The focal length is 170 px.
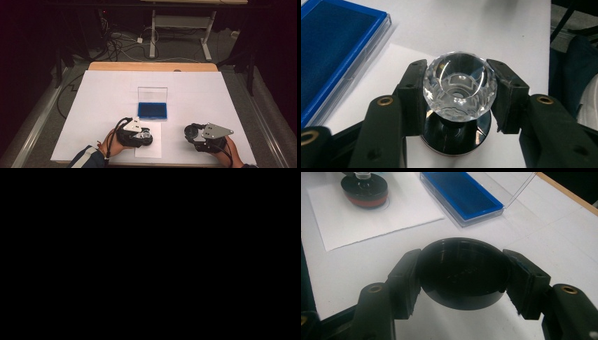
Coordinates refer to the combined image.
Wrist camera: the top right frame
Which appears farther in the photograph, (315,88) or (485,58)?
(485,58)

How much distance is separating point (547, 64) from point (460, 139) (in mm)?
134

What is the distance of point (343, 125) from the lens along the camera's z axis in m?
0.139

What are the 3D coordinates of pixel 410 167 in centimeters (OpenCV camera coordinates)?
(-3.0, 6.4, 12.9)

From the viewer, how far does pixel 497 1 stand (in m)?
0.232

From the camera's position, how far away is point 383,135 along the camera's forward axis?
0.058 meters

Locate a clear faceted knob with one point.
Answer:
[459, 85]

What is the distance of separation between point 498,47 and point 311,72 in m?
0.183

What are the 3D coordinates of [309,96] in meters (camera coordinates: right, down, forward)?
(-0.111, 0.010, 0.133)

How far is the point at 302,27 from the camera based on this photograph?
0.165 m

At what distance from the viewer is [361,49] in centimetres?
16.1

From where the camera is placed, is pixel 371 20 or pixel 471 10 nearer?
pixel 371 20

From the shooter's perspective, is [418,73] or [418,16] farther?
[418,16]

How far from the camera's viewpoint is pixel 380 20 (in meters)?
0.178

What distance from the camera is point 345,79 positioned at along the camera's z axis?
149mm

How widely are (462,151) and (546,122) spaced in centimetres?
7.8

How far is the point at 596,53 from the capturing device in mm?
269

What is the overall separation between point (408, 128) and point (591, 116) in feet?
0.707
